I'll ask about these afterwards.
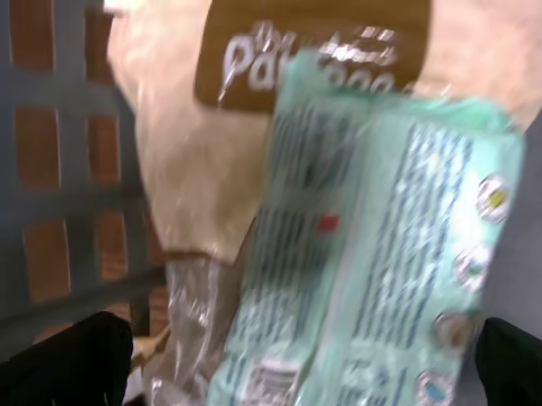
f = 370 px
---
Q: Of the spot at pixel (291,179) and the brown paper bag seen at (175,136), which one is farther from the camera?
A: brown paper bag seen at (175,136)
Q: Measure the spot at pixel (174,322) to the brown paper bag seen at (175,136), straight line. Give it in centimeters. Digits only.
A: 6.3
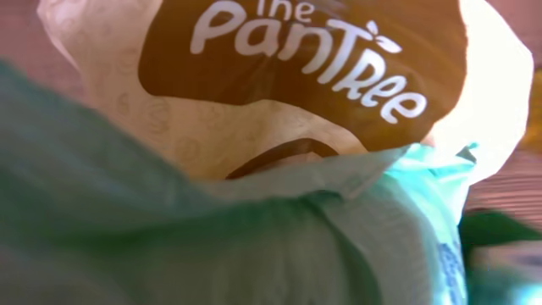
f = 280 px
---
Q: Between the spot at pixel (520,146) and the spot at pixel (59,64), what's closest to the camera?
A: spot at pixel (59,64)
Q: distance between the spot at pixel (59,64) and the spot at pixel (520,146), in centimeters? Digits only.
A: 29.3
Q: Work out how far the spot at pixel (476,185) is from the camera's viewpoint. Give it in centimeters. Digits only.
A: 19.6
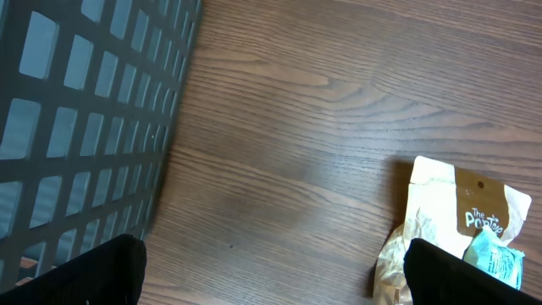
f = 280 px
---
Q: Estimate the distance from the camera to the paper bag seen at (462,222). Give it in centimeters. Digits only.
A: 24.9
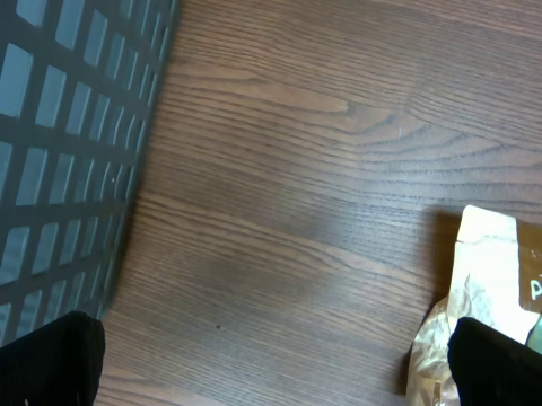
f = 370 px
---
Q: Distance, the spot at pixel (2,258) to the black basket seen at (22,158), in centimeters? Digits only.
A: 4.4
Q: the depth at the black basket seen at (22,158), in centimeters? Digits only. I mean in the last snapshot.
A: 15.3
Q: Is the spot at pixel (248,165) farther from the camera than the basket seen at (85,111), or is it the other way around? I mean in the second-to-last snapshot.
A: spot at pixel (248,165)
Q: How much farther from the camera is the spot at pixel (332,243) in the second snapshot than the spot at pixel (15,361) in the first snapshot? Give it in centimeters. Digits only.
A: 6.4
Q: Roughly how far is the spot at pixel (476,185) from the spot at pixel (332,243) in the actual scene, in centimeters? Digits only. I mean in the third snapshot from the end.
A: 13.5
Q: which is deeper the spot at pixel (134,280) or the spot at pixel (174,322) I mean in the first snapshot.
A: spot at pixel (134,280)
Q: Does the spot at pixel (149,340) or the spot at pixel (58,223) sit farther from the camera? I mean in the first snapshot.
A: spot at pixel (149,340)
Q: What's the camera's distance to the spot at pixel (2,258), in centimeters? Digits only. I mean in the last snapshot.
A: 15.6
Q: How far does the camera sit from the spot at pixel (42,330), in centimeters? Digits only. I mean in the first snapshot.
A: 12.3
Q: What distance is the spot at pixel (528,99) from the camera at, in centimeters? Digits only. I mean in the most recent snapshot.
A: 30.0
